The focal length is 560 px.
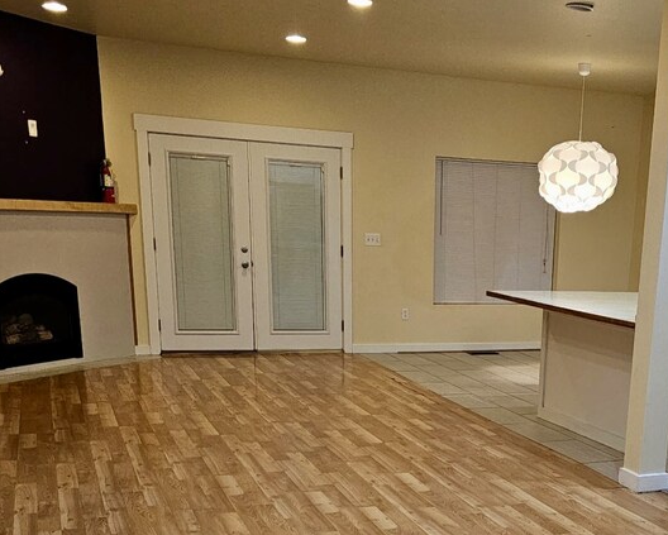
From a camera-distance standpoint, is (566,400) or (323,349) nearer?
(566,400)

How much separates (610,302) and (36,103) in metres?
4.45

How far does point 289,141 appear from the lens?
5.25 metres

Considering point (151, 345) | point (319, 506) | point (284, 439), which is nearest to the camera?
point (319, 506)

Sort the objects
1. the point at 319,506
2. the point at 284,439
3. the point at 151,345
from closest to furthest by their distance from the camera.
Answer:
the point at 319,506 < the point at 284,439 < the point at 151,345

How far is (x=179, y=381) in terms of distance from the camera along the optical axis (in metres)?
4.45

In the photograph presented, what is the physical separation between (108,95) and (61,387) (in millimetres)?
2402

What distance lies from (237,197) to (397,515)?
3.47m

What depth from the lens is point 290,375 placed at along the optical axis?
4.70 m

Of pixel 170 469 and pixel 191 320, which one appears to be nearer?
pixel 170 469

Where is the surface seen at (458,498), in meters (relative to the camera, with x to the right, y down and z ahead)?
(0.57, 1.06, 2.56)

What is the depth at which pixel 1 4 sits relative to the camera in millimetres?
4097

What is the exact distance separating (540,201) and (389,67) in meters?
2.14

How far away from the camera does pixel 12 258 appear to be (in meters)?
4.50

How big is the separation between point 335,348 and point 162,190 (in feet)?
7.20

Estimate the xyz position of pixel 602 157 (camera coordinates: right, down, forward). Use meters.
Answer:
(1.82, -0.74, 3.75)

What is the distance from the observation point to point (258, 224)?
5286mm

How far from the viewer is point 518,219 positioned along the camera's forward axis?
19.3 ft

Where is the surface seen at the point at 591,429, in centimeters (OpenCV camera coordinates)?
(155, 98, 333)

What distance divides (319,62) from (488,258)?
259 centimetres

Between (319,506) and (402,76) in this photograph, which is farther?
(402,76)

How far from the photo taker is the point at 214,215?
5.21 m

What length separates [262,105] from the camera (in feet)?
17.0
